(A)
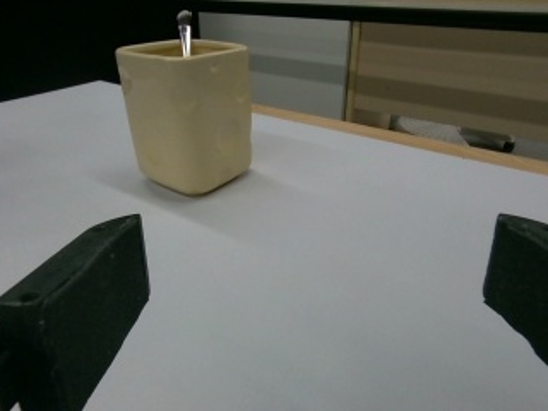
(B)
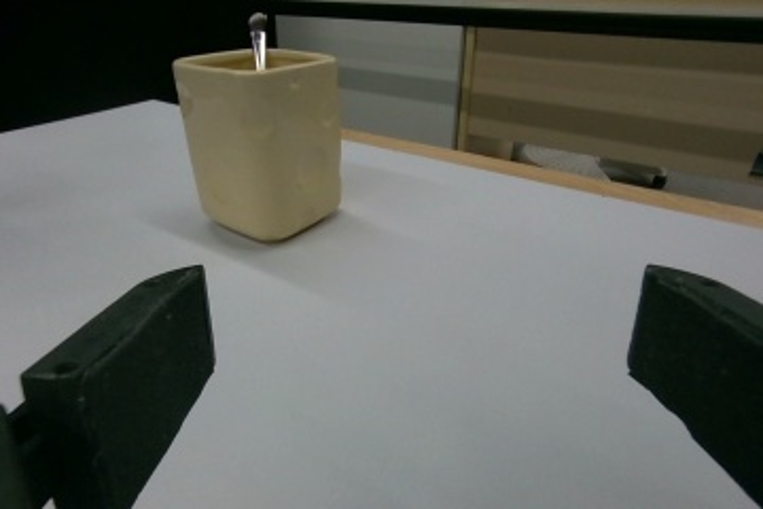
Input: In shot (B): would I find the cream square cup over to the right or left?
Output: Left
